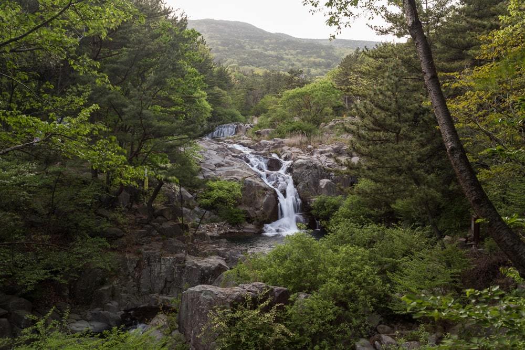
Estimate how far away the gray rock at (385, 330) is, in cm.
577.7
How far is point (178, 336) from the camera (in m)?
6.07
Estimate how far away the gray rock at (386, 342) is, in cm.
534.8
